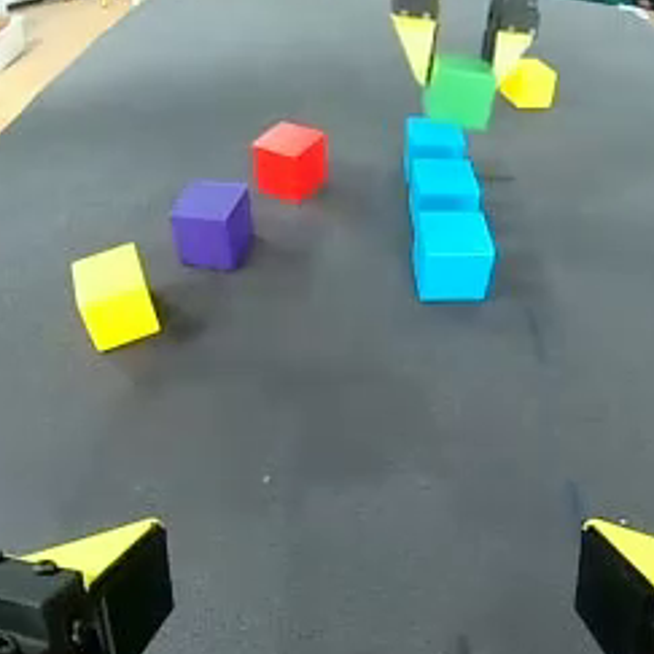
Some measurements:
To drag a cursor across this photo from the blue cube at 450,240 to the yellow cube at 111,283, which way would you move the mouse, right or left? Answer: Left
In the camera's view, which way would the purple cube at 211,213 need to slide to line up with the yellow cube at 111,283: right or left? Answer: Left
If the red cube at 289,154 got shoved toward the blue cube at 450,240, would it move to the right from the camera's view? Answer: Yes
